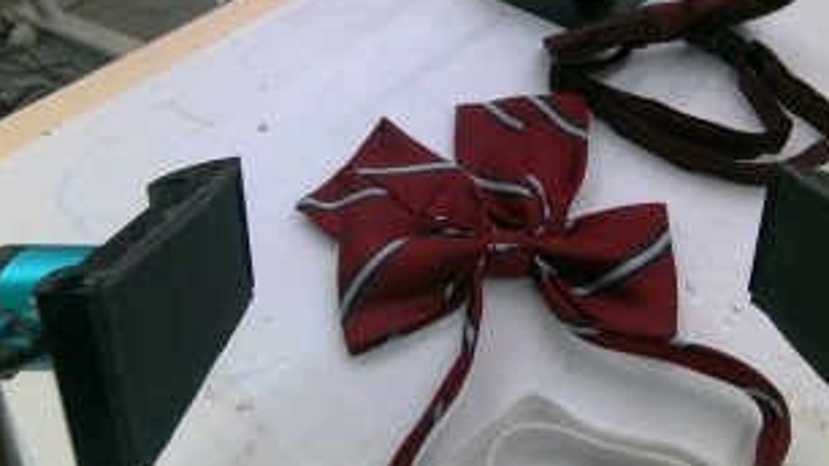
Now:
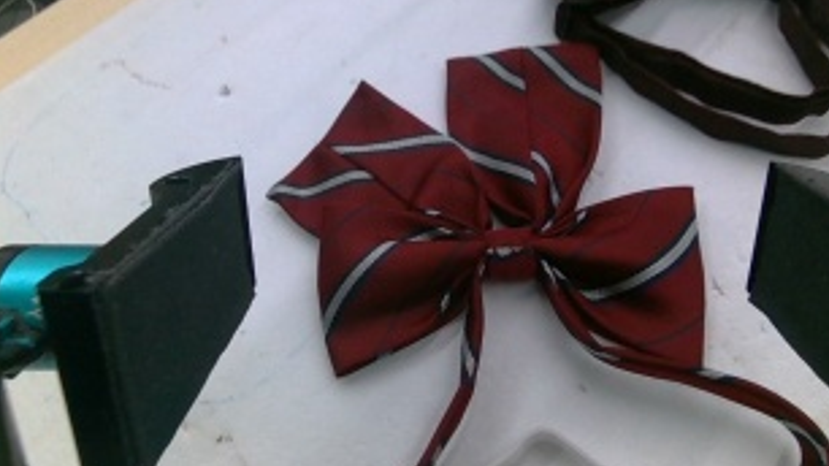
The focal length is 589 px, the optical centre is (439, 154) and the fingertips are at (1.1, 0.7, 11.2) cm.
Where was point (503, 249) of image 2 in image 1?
[501, 244]
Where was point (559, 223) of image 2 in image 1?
[550, 228]
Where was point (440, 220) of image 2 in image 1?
[446, 223]
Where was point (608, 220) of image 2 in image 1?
[592, 227]
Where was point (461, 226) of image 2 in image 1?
[465, 228]
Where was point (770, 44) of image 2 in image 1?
[731, 99]
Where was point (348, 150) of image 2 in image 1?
[368, 172]
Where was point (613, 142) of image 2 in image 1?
[598, 172]
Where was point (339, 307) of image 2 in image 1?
[355, 294]
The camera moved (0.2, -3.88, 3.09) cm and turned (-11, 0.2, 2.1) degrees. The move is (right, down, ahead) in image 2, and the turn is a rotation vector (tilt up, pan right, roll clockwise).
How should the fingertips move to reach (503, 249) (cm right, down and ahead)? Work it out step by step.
Same point in image 1: (501, 244)
Lens distortion: small
Corrected for the turn = (501, 244) rotated by (11, -0.2, -2.1) degrees = (499, 128)
Parallax in y = 128 - 249 = -121 px
Pixels from centre = 128 - 154 = -26 px
Depth = (focal length * move down - pixels from centre * move ahead) / parallax = (589 * (-3.88) - (-26) * 3.09) / (-121) = (-2285.32 - (-80.34)) / (-121) = -2204.98 / (-121) = 18.2 cm
Right of the camera = (x - centre x) * depth / focal length = (503 - 439) * 18.2 / 589 = 2.0 cm
Down from the camera = (y - centre y) * depth / focal length = (249 - 154) * 18.2 / 589 = 2.9 cm
From the fingertips = (right, down, depth) - fingertips = (2.0, 2.9, 18.2) - (1.1, 0.7, 11.2) = (0.9, 2.2, 7.0) cm
Between the fingers? no
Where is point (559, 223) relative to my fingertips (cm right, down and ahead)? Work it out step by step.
Same point in image 1: (550, 228)
Lens distortion: small
Corrected for the turn = (550, 228) rotated by (11, -0.2, -2.1) degrees = (548, 110)
Parallax in y = 110 - 223 = -113 px
Pixels from centre = 110 - 154 = -44 px
Depth = (focal length * move down - pixels from centre * move ahead) / parallax = (589 * (-3.88) - (-44) * 3.09) / (-113) = (-2285.32 - (-135.96)) / (-113) = -2149.36 / (-113) = 19.0 cm
Right of the camera = (x - centre x) * depth / focal length = (559 - 439) * 19.0 / 589 = 3.9 cm
Down from the camera = (y - centre y) * depth / focal length = (223 - 154) * 19.0 / 589 = 2.2 cm
From the fingertips = (right, down, depth) - fingertips = (3.9, 2.2, 19.0) - (1.1, 0.7, 11.2) = (2.8, 1.5, 7.8) cm
Between the fingers? no
